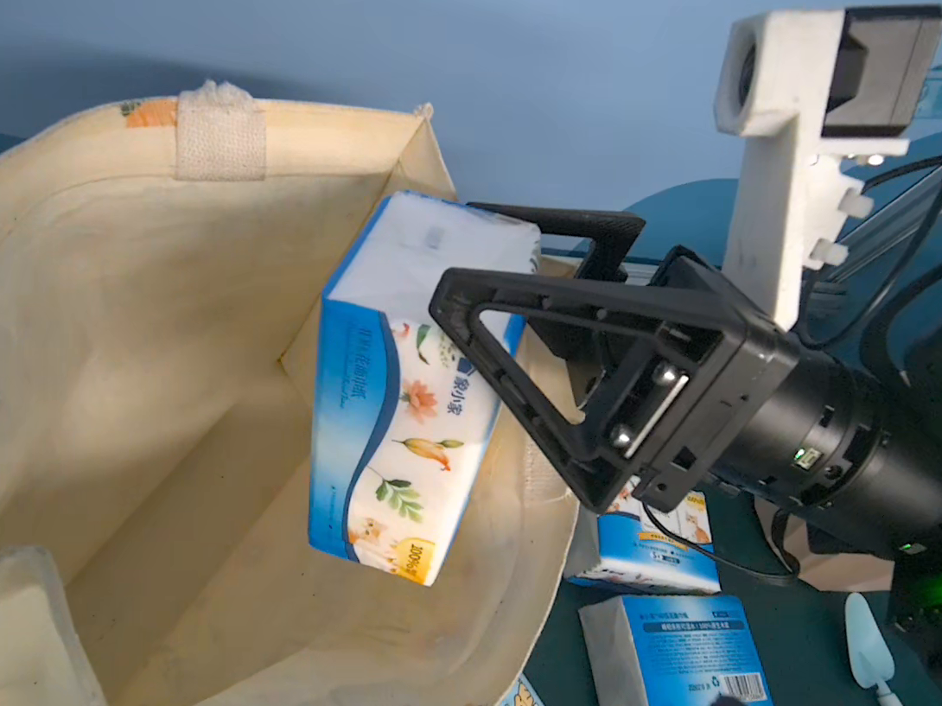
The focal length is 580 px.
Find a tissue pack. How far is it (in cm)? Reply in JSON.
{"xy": [670, 649], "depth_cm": 46.5}
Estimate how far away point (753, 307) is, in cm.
17.2
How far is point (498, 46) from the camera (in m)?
0.423
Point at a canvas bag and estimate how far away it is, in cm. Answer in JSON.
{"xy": [134, 325], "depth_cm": 32.0}
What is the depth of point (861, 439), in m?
0.191
